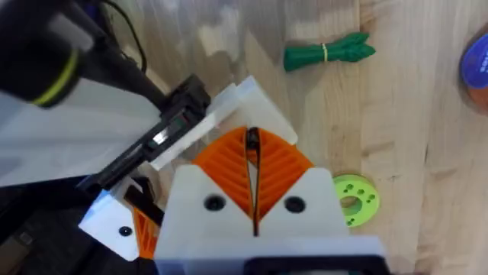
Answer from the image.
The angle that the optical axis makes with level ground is 64°.
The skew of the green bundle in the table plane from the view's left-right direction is 10°.
